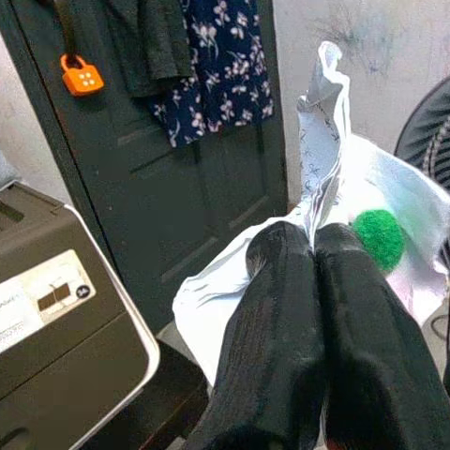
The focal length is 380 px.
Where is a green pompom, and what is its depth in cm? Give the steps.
Position in the image: (377, 229)
Edges: (366, 211), (399, 262)
Size in the image = √((399 − 366)² + (262 − 211)²) = 61 px
True size ≈ 1.9 cm
Distance from the camera = focal length × true size ÷ size in the image = 380 × 1.9 ÷ 61 = 11.8 cm
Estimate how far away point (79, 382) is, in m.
0.358
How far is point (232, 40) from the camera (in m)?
1.035
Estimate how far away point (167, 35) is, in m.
0.812
